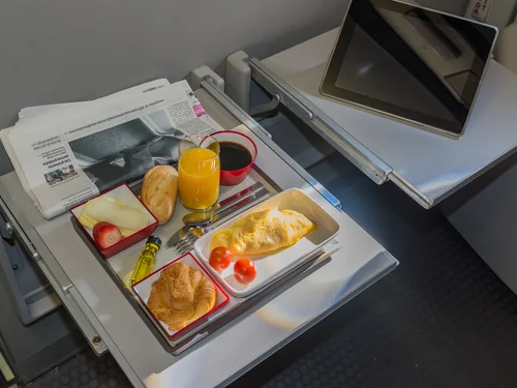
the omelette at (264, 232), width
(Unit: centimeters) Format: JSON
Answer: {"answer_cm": 5.8}
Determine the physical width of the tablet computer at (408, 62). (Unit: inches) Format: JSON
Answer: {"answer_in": 9.6}
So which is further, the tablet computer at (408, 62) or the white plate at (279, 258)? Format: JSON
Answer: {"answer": "tablet computer"}
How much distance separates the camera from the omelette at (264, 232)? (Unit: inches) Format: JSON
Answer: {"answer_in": 47.9}
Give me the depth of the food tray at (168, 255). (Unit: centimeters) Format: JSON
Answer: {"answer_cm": 122.9}
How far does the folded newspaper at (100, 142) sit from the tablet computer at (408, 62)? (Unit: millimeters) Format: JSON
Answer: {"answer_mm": 518}
